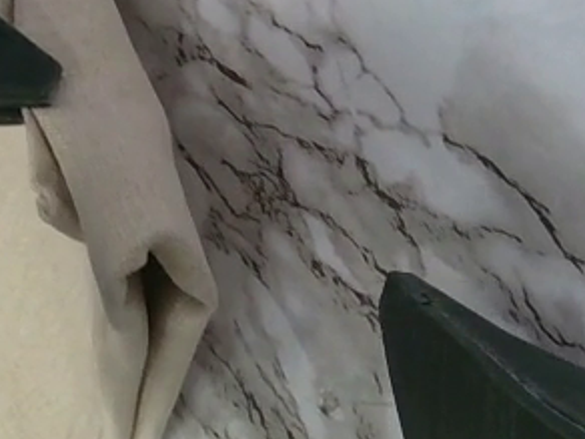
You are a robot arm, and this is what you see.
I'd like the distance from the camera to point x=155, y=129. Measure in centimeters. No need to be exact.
around 17 cm
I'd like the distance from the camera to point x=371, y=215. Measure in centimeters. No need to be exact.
around 18 cm
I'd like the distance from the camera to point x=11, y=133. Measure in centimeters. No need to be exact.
around 25 cm
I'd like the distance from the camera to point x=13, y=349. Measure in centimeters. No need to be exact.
around 27 cm
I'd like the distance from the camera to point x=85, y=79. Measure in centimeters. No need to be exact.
around 17 cm
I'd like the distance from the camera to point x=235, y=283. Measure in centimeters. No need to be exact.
around 21 cm
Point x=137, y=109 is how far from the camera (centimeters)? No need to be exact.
around 17 cm
